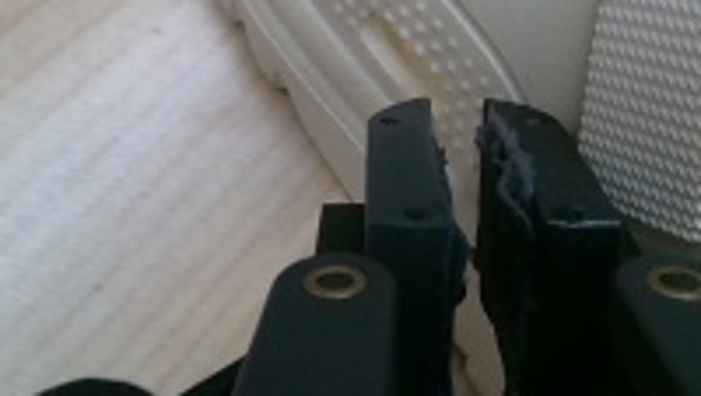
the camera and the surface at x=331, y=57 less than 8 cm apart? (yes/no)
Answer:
no
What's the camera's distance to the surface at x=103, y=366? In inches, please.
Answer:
5.2 in
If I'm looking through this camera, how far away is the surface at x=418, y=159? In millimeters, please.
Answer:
90 mm
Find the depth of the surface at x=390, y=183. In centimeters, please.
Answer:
8.5 cm
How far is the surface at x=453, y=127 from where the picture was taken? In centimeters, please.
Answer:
11.3 cm
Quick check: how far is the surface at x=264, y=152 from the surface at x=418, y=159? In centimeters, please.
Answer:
6.2 cm
